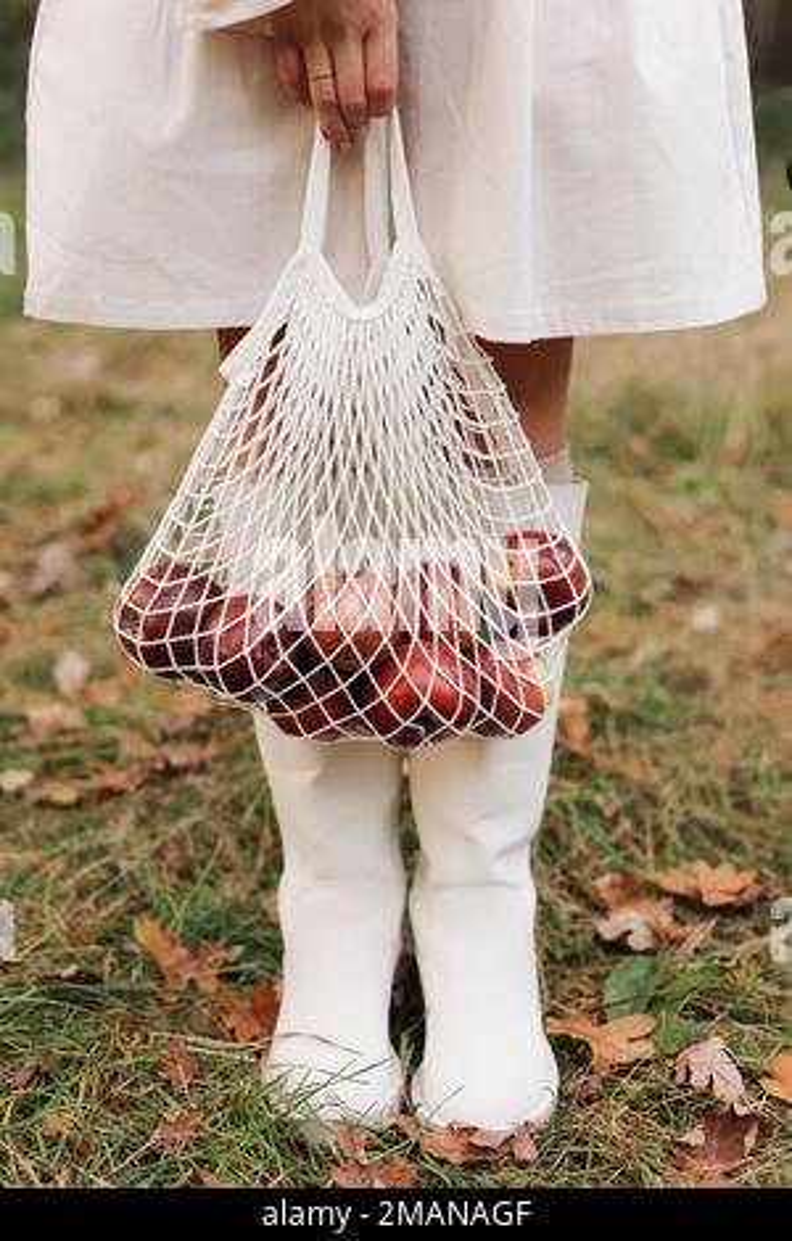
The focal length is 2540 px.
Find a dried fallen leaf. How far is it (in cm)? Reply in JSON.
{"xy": [611, 1039], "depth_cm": 169.8}
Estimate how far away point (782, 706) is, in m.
2.191
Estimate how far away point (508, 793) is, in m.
1.616
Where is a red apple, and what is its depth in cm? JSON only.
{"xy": [167, 616], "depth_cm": 149.1}
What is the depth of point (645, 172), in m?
1.449
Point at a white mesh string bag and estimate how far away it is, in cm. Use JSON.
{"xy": [363, 513], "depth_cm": 155.6}
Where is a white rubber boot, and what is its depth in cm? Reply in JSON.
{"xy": [484, 922], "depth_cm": 163.2}
